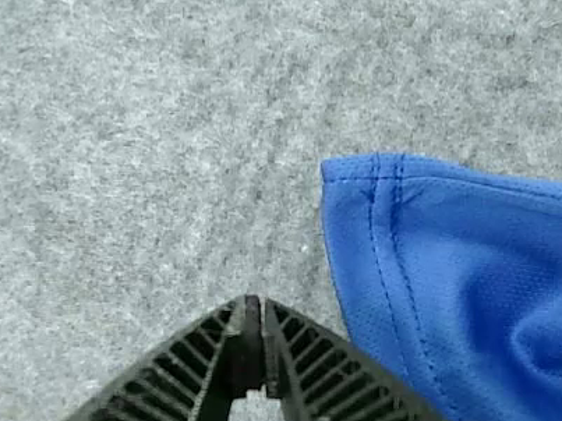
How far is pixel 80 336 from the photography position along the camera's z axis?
0.160 metres

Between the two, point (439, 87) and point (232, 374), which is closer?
point (232, 374)

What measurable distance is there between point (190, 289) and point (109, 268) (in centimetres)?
2.2

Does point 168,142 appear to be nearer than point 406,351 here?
No

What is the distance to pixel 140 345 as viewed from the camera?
6.20 inches

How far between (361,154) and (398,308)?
0.036 metres

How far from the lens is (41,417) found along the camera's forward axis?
15.7 cm

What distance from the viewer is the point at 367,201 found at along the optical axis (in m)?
0.146

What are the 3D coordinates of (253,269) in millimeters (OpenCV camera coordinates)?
(-7, 15, 159)

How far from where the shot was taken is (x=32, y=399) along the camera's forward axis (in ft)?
0.518

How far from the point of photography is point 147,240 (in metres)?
0.164

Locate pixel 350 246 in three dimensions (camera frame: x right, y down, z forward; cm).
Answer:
(1.6, 0.8, 14.5)

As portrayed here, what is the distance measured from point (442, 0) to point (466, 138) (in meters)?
0.039

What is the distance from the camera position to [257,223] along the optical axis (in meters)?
0.161

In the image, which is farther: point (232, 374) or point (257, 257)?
point (257, 257)

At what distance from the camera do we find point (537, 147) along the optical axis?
15.6 cm

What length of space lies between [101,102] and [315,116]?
0.195ft
